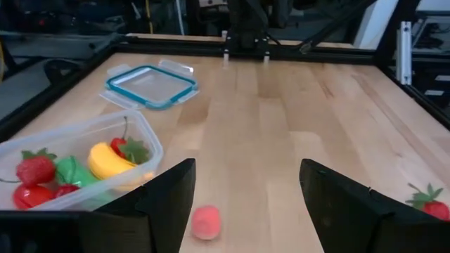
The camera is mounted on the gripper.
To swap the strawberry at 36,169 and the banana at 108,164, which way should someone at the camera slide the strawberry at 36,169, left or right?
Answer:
right
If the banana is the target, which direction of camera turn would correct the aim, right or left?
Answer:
left
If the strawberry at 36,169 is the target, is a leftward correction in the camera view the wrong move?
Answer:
no
